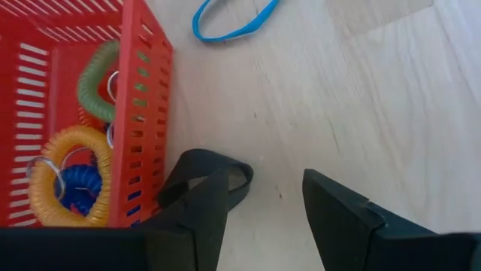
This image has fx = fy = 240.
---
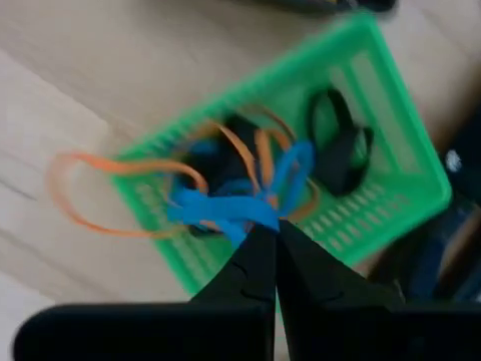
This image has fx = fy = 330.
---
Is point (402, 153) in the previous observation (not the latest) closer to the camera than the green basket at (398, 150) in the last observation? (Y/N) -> Y
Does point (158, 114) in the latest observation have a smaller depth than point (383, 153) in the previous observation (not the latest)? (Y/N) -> N
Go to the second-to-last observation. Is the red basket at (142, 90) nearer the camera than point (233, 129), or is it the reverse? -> the red basket at (142, 90)
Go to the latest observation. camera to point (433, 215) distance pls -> 22cm
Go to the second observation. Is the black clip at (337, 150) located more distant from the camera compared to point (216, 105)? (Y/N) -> Y
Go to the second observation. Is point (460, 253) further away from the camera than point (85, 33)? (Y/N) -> Y
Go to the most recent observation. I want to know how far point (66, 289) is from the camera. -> 22cm
